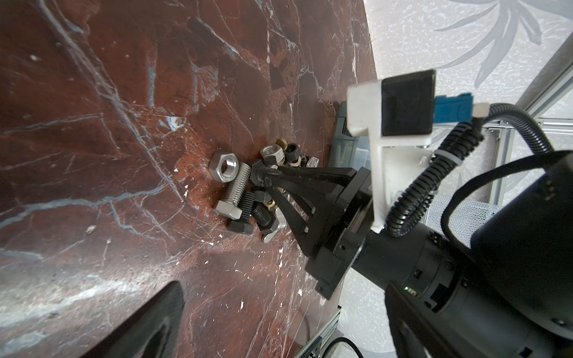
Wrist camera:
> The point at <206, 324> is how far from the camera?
20.9 cm
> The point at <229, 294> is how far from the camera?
23.2 cm
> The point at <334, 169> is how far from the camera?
18.7 cm
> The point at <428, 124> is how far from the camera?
10.2 cm
